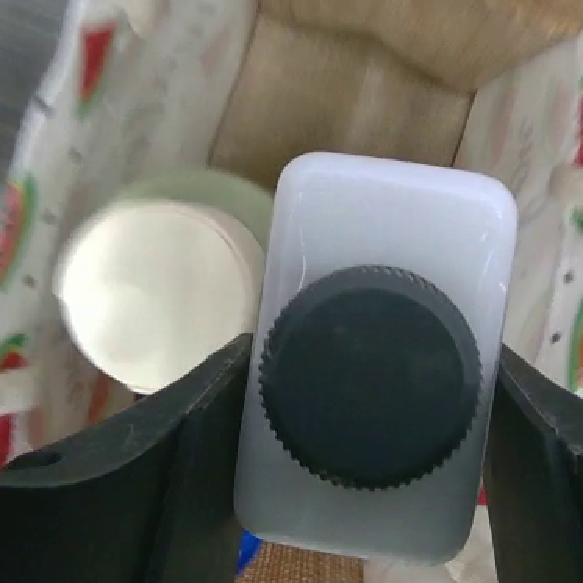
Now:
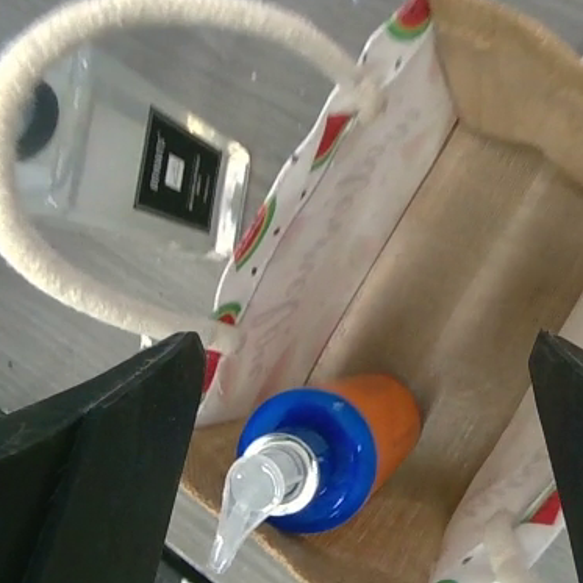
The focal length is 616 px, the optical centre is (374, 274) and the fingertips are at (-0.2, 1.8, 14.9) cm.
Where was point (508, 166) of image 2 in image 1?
[333, 58]
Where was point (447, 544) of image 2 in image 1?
[368, 551]
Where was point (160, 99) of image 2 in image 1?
out of view
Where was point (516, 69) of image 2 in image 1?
out of view
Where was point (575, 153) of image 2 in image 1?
[425, 36]
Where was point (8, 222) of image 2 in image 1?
out of view
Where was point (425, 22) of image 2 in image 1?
out of view
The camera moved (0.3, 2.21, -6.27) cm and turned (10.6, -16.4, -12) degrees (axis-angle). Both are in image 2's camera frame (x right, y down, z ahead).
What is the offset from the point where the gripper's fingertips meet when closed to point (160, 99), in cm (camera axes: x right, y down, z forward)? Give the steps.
In image 1: out of view, so can't triangulate
Depth by eye ≈ 29.6 cm
Right of the camera = (x - centre x) * depth / focal length = (160 - 374) * 29.6 / 616 = -10.3 cm
Down from the camera = (y - centre y) * depth / focal length = (99 - 274) * 29.6 / 616 = -8.4 cm
From the fingertips = (right, down, depth) - fingertips = (-10.3, -8.4, 29.6) - (-0.2, 1.8, 14.9) = (-10.1, -10.2, 14.7) cm
Would closing now pinch that exact spot? no
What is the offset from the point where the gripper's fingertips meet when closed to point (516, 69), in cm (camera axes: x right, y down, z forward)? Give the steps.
In image 1: out of view, so can't triangulate
Depth by eye ≈ 24.3 cm
Right of the camera = (x - centre x) * depth / focal length = (516 - 374) * 24.3 / 616 = 5.6 cm
Down from the camera = (y - centre y) * depth / focal length = (69 - 274) * 24.3 / 616 = -8.1 cm
From the fingertips = (right, down, depth) - fingertips = (5.6, -8.1, 24.3) - (-0.2, 1.8, 14.9) = (5.8, -9.9, 9.4) cm
Would closing now pinch that exact spot? no
